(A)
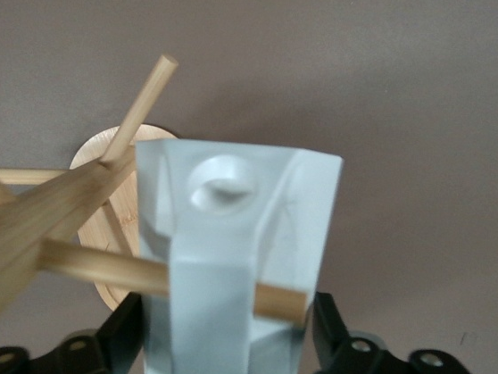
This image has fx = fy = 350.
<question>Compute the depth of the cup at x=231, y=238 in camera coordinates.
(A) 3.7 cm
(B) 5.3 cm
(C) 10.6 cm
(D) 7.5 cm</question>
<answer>(C) 10.6 cm</answer>
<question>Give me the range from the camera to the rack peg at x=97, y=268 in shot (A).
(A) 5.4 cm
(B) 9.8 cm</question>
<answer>(B) 9.8 cm</answer>
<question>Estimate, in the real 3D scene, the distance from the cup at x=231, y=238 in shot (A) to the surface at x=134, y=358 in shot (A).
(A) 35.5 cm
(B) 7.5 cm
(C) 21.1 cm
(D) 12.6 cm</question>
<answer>(B) 7.5 cm</answer>
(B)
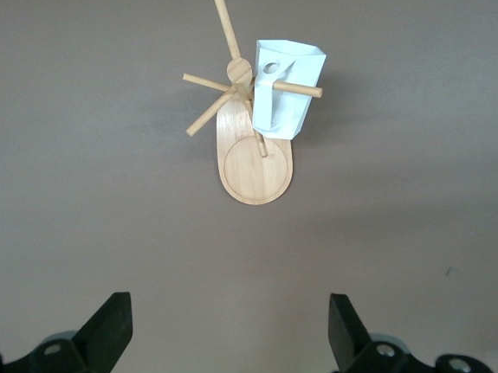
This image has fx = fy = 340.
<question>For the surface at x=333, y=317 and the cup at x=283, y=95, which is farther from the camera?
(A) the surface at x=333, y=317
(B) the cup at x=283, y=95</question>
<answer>(B) the cup at x=283, y=95</answer>
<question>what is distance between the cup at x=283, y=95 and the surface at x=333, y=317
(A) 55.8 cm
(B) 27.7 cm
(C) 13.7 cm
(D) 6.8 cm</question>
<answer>(B) 27.7 cm</answer>
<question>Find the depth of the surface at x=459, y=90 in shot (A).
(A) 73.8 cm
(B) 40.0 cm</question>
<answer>(B) 40.0 cm</answer>
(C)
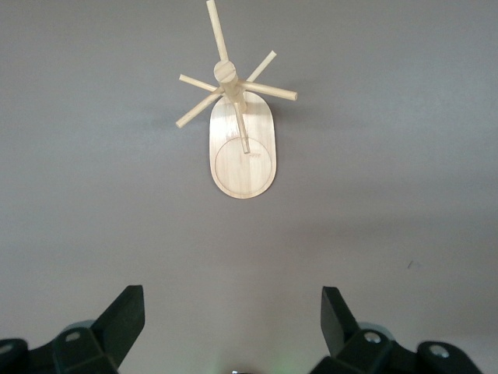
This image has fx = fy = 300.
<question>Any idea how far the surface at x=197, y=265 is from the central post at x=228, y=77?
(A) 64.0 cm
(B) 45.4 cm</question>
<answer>(B) 45.4 cm</answer>
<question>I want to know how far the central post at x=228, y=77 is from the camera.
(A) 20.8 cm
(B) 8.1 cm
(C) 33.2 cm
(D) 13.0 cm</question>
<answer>(C) 33.2 cm</answer>
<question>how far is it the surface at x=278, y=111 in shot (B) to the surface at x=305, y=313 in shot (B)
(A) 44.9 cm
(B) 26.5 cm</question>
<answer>(A) 44.9 cm</answer>
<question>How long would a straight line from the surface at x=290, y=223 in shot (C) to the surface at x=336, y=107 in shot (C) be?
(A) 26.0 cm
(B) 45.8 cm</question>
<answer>(A) 26.0 cm</answer>
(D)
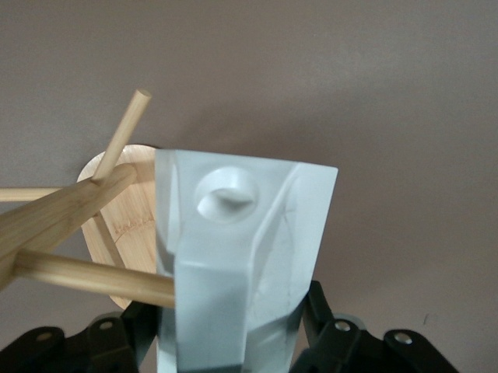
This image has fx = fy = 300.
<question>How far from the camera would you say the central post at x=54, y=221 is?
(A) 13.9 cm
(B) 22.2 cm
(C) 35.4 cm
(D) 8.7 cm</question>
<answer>(A) 13.9 cm</answer>
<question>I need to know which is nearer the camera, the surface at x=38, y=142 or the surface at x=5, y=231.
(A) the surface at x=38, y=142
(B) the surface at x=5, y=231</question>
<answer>(B) the surface at x=5, y=231</answer>
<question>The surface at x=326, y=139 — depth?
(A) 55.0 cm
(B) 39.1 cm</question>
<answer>(B) 39.1 cm</answer>
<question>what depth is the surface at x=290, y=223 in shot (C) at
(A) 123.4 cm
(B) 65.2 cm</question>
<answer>(B) 65.2 cm</answer>
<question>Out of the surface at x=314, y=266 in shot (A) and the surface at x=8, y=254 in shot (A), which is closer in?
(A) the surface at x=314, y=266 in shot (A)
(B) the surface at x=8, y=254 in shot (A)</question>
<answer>(B) the surface at x=8, y=254 in shot (A)</answer>
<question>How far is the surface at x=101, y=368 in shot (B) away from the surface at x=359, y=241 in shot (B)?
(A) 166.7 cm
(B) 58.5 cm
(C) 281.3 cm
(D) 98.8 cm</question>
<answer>(B) 58.5 cm</answer>
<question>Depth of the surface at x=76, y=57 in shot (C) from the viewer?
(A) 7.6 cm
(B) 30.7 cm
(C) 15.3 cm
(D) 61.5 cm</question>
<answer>(D) 61.5 cm</answer>
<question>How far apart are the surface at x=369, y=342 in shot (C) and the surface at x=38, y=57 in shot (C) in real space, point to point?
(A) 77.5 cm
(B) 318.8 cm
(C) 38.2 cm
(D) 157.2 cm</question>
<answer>(A) 77.5 cm</answer>
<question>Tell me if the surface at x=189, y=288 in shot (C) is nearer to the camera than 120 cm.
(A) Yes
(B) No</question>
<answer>(A) Yes</answer>
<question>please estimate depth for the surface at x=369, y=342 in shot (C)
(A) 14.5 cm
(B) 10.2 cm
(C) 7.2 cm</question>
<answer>(B) 10.2 cm</answer>
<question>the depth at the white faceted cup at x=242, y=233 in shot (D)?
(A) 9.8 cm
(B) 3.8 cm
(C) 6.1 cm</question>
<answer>(A) 9.8 cm</answer>
